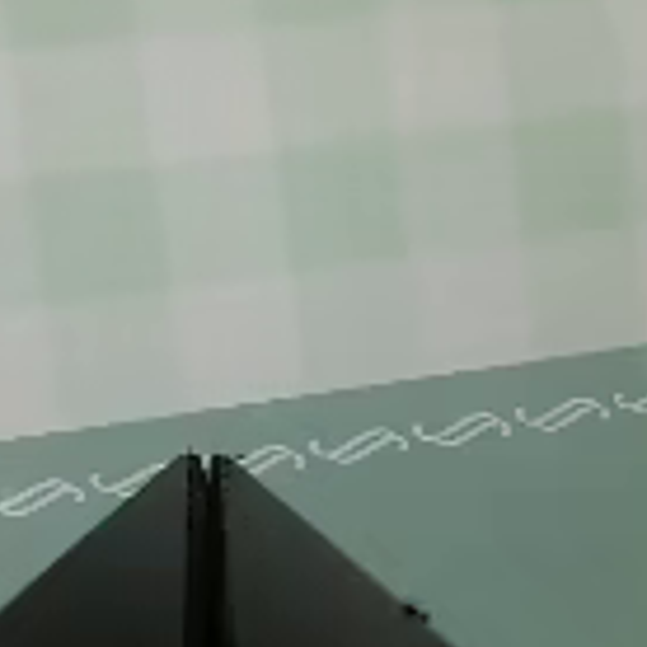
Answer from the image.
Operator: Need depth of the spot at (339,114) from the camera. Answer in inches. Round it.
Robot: 14 in
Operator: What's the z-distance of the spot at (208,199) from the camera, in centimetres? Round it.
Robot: 35 cm
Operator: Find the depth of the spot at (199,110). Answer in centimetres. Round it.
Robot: 35 cm
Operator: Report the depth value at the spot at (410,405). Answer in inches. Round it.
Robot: 14 in
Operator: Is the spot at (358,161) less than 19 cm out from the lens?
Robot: no
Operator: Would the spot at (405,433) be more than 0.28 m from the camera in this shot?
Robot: yes
